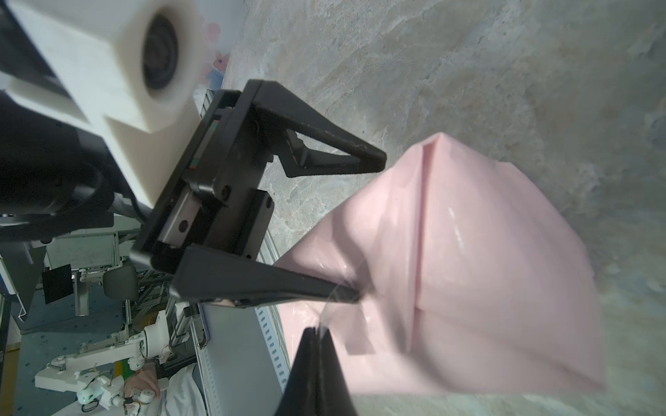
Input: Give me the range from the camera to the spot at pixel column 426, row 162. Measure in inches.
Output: 3.2 inches
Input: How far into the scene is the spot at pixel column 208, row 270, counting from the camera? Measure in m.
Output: 0.097 meters
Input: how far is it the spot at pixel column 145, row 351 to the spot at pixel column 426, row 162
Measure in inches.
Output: 45.2 inches
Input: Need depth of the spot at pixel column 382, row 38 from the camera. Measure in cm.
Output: 24.1 centimeters
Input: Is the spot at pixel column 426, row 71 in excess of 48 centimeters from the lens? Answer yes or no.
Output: no
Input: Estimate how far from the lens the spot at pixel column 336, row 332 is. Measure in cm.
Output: 10.5 centimeters
